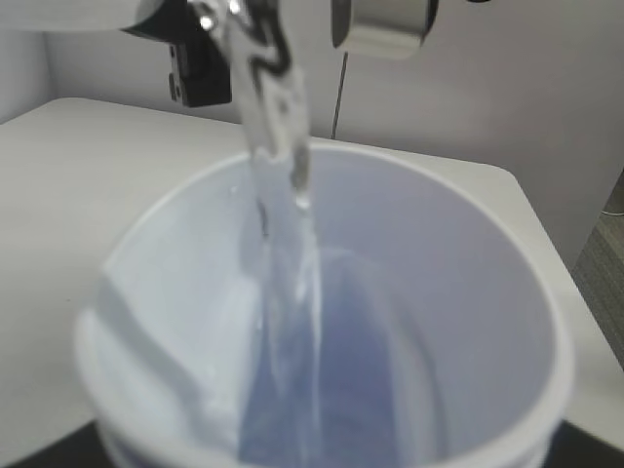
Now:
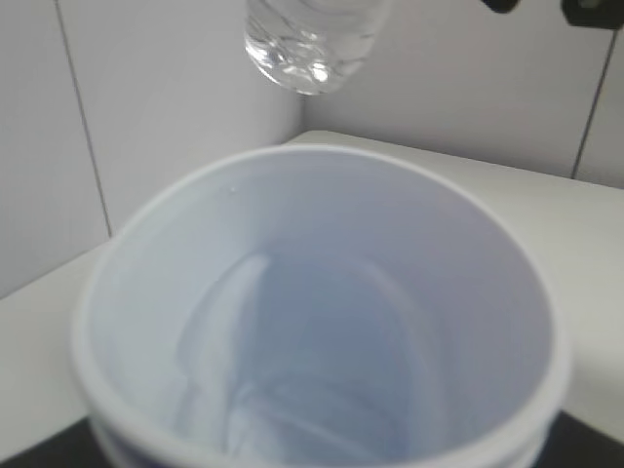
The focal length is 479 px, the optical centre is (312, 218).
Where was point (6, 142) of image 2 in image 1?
out of view
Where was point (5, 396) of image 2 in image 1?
out of view
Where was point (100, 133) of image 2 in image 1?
out of view
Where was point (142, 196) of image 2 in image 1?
out of view
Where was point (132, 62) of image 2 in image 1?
out of view
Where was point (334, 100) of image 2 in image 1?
[95, 65]
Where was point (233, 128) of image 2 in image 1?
out of view
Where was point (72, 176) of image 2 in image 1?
out of view
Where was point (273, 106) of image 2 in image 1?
[11, 72]
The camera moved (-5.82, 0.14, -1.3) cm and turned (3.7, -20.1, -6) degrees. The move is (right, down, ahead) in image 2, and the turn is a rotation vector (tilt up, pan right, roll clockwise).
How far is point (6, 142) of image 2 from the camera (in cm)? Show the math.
In image 1: out of view, so can't triangulate
Depth: about 33.3 cm
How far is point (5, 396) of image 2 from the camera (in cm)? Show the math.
In image 1: out of view, so can't triangulate
Depth: about 28.0 cm
